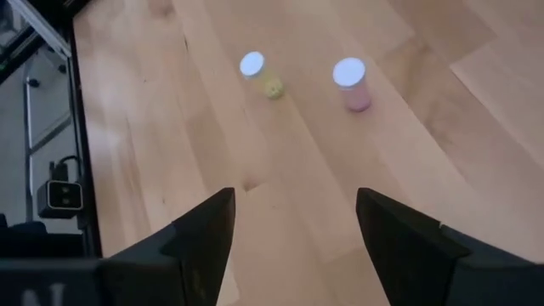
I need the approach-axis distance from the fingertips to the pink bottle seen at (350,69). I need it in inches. Looks like 5.5 inches.
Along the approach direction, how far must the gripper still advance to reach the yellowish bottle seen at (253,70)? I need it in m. 0.182 metres ahead.
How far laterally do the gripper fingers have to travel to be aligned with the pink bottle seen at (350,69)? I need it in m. 0.056 metres to the right or so.
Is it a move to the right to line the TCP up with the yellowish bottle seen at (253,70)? No
